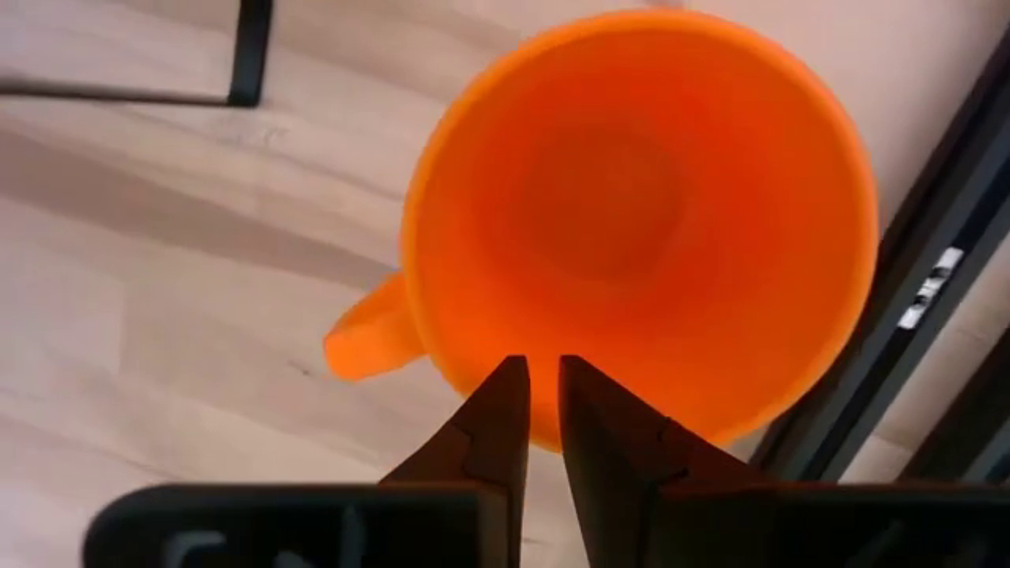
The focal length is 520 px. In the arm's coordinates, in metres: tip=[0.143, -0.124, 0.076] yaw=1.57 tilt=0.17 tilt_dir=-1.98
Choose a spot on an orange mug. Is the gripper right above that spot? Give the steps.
Orange mug: at (639, 235)
Where the gripper would land: (565, 282)
Offset right in the picture ≈ 0.024 m
Offset up in the picture ≈ 0.015 m
Picture right, in the arm's axes = (cos(yaw), sin(yaw)) = (cos(1.57), sin(1.57)) = (0.001, 1.000)
Picture up, in the arm's axes = (-sin(yaw), cos(yaw)) = (-1.000, 0.001)
Move = offset right × picture right + offset up × picture up = 0.024 × (0.001, 1.000) + 0.015 × (-1.000, 0.001) = (-0.015, 0.024) m
Goal = tip + move = (0.143, -0.124) + (-0.015, 0.024) = (0.128, -0.100) m
Length of the move = √((-0.015)² + 0.024²) = 0.028 m
Lined up (within 0.02 m)? 0.028 ≥ 0.02, so no
